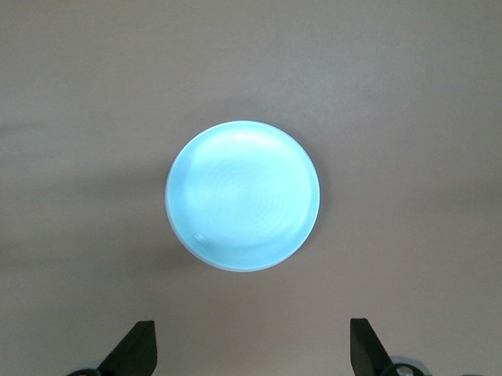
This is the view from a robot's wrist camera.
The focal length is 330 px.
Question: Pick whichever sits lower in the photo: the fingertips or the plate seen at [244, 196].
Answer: the fingertips

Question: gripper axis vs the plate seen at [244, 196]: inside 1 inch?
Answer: no

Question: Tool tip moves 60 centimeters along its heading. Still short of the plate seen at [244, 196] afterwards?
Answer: no

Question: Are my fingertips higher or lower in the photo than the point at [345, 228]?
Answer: lower

